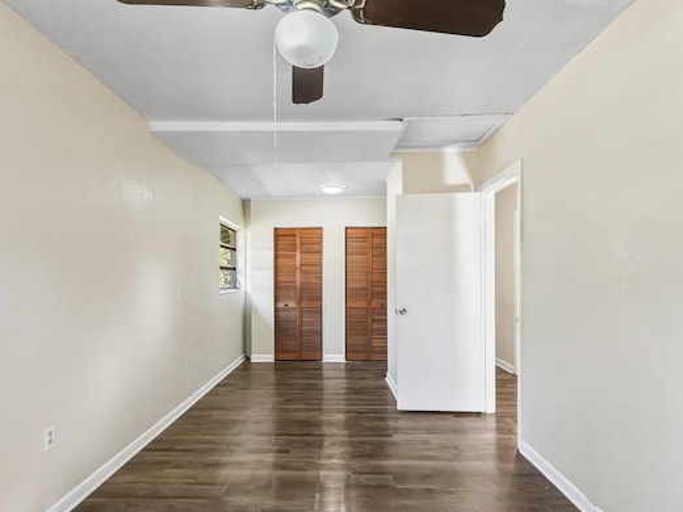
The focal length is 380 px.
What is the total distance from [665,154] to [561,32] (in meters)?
0.78

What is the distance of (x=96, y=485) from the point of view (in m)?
2.09

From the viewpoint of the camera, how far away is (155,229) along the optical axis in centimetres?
288

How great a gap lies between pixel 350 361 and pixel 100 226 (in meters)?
3.97

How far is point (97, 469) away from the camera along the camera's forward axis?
212cm

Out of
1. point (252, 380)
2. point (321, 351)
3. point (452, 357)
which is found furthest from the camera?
point (321, 351)

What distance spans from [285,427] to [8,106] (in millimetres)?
2653

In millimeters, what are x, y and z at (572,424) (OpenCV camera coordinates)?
(1248, 923, 2099)

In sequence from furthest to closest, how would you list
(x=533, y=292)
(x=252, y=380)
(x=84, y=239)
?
(x=252, y=380), (x=533, y=292), (x=84, y=239)

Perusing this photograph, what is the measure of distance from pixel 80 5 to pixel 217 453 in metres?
2.61

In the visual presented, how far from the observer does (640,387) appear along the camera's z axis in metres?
1.66

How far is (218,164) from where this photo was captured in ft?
11.8

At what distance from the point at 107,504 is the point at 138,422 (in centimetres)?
69

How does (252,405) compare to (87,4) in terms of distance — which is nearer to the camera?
(87,4)

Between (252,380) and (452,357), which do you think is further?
(252,380)

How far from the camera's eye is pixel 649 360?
5.31 feet

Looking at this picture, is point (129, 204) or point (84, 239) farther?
point (129, 204)

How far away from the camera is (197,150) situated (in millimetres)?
3203

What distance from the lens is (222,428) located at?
9.74 feet

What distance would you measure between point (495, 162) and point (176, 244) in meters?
2.75

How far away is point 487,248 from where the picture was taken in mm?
3410

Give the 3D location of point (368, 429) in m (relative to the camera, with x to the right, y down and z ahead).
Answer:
(0.21, 1.39, 2.98)

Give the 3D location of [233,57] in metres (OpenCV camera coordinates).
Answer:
(-0.58, -1.04, 2.04)
